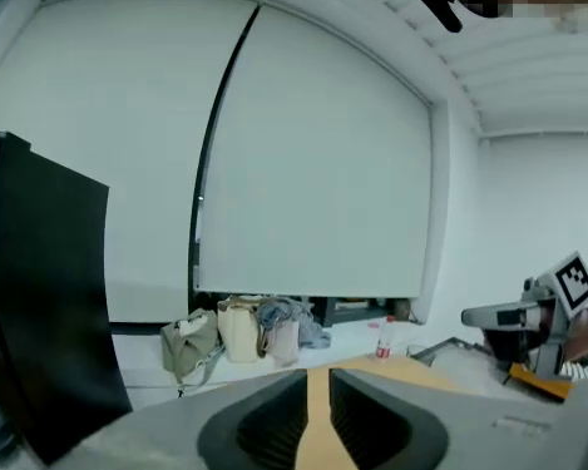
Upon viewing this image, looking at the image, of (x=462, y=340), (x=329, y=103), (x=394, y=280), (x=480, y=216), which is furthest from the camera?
(x=480, y=216)

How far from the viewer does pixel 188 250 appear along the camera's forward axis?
841 millimetres

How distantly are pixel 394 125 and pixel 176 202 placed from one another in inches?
62.77

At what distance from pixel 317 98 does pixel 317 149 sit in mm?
358

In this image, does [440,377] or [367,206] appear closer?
[440,377]

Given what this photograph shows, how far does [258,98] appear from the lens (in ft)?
3.207

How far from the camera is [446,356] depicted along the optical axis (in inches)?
51.95

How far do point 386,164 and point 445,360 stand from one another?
1913mm

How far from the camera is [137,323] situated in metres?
0.812

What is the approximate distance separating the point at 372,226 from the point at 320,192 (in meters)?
0.458

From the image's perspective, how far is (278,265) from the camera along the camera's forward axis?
3.415ft

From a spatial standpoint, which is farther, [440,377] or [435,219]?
[435,219]

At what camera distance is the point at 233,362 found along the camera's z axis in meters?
0.703

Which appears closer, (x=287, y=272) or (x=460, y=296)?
(x=287, y=272)

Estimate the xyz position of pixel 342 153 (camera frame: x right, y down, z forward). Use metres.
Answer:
(0.301, -0.528, 1.170)

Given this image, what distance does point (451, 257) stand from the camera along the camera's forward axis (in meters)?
1.422

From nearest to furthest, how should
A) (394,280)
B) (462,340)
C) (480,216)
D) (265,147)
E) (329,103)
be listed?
(265,147) < (329,103) < (394,280) < (462,340) < (480,216)

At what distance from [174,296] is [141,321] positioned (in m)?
0.220

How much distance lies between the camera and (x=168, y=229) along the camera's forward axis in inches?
31.52

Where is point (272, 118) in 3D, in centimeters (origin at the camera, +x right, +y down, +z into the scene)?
(-12.4, -65.3, 101.0)

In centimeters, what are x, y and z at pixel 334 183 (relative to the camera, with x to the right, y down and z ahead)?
(24.1, -32.0, 115.1)

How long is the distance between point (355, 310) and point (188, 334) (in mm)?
1311

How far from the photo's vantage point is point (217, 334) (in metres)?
0.794
